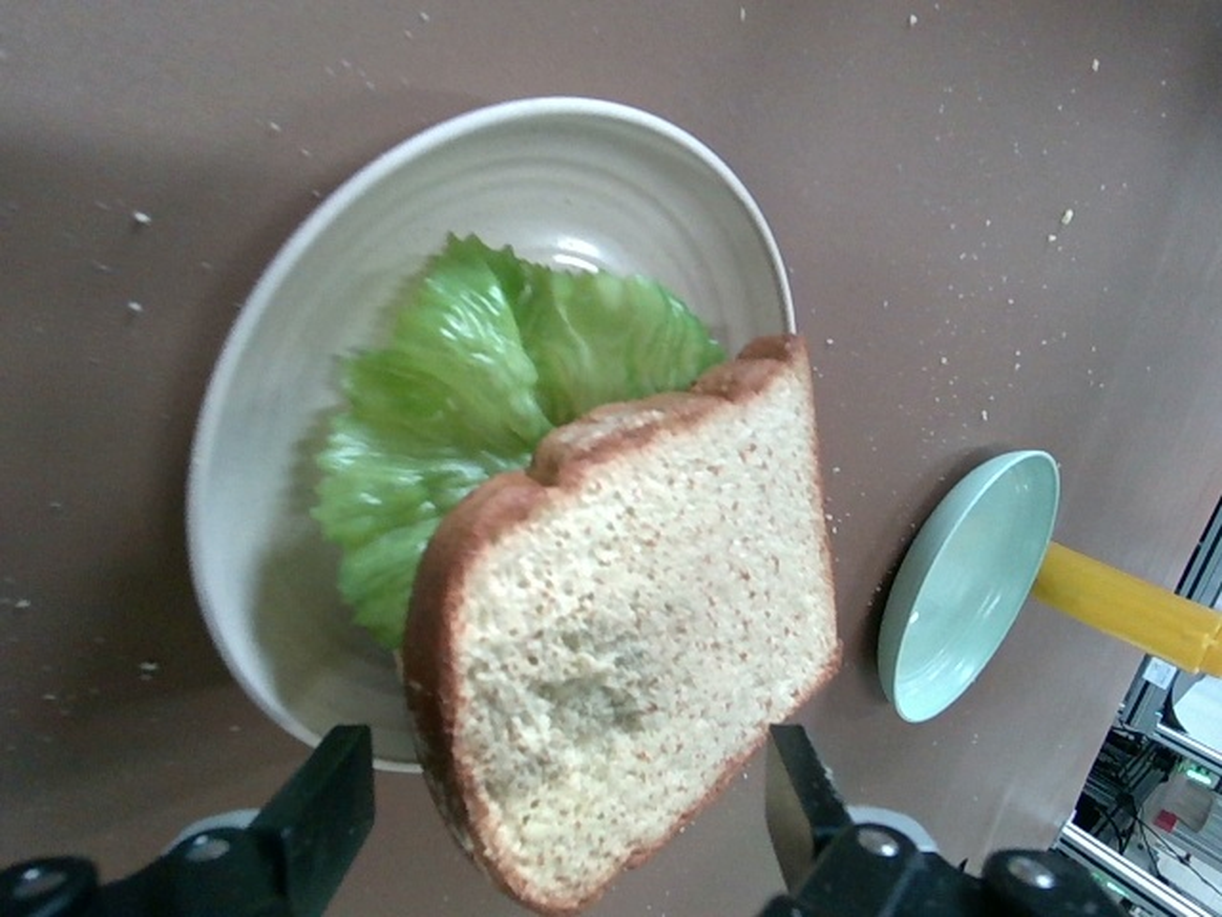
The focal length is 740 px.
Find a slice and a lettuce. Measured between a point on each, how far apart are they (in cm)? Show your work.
Slice: pixel (625, 602), depth ≈ 17.3 cm
Lettuce: pixel (506, 344), depth ≈ 18.9 cm
Difference in the image plane ≈ 7.0 cm
Depth difference = 18.9 - 17.3 = 1.6 cm
Distance = sqrt(difference in the image plane^2 + depth difference^2) = sqrt(7.0^2 + 1.6^2) = 7.2 cm
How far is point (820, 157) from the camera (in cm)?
27.3
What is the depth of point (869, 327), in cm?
33.6
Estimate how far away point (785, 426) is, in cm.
21.1
